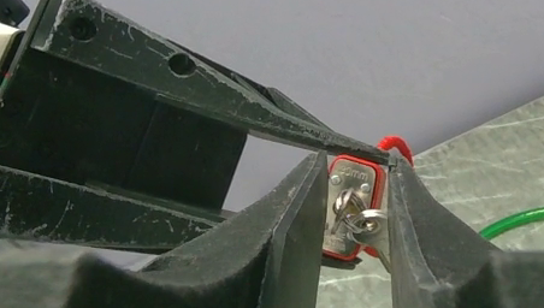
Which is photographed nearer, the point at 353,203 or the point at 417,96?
the point at 353,203

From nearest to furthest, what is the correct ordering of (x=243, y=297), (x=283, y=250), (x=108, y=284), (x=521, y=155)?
(x=108, y=284) → (x=243, y=297) → (x=283, y=250) → (x=521, y=155)

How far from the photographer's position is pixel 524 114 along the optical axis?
27.51 inches

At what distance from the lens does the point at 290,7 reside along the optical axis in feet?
2.010

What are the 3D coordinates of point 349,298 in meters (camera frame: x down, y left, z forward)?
(0.172, -0.094, 0.634)

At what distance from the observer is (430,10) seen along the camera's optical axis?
636 mm

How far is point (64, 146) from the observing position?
7.73 inches

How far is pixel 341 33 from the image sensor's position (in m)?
0.641

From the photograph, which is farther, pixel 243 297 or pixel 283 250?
pixel 283 250

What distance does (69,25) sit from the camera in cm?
17.8

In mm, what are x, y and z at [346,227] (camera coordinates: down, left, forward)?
(24, -25, 174)

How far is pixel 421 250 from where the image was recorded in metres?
0.078

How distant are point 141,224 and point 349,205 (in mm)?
70

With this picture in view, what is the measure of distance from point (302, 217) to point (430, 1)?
590mm

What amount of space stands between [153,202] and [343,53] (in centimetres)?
50.9

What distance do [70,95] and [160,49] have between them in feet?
0.112

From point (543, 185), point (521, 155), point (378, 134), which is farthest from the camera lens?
point (378, 134)

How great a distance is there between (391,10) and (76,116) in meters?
0.511

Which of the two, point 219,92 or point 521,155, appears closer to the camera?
point 219,92

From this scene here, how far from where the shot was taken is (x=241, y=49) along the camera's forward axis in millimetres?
641

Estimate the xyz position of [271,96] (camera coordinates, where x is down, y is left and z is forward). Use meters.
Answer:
(-0.025, 0.000, 0.235)

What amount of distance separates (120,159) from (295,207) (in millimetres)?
122

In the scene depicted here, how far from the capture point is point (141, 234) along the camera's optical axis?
18.9 cm
